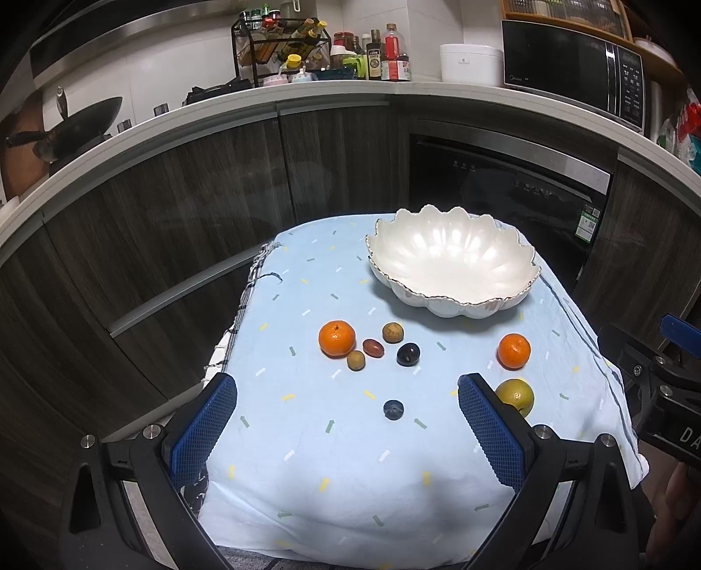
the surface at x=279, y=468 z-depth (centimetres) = 22.6
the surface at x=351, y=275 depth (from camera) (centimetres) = 45.8
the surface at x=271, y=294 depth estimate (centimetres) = 43.1
